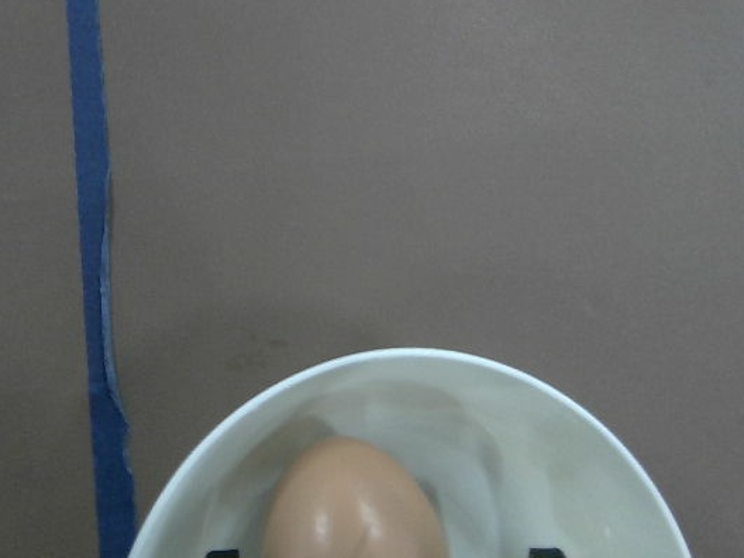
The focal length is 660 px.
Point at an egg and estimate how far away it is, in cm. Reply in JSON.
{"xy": [351, 507], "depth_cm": 14.9}
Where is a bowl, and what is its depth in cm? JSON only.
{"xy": [562, 445], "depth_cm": 16.5}
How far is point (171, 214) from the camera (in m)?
0.195
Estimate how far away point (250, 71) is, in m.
0.208
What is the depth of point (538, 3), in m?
0.225
